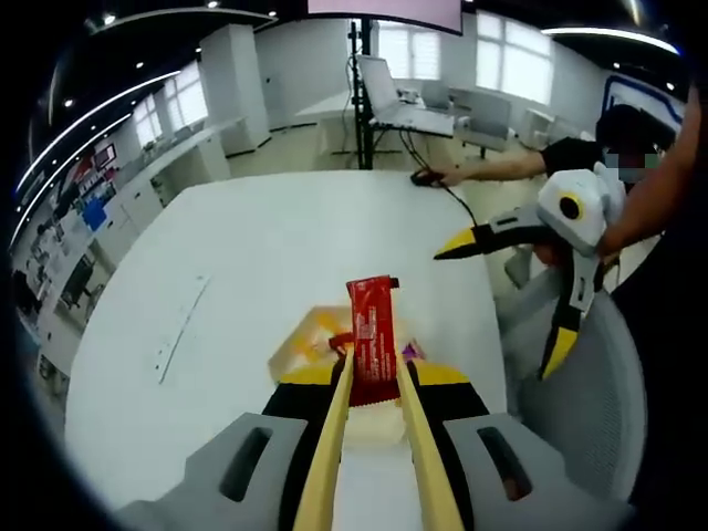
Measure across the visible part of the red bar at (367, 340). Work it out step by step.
Real span ~ 2.5 cm
Edge pixels: (353, 341), (393, 340)
Span in the image = sqrt((393 - 353)**2 + (341 - 340)**2) = 40 px
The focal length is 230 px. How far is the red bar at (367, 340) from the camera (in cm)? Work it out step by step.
Depth = focal length * real span / span in the image = 230 * 2.5 / 40 = 14.4 cm
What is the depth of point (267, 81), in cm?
317.1
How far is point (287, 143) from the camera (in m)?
3.431
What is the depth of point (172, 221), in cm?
63.4
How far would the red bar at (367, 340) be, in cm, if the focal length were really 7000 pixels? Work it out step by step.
Depth = focal length * real span / span in the image = 7000 * 2.5 / 40 = 437.5 cm
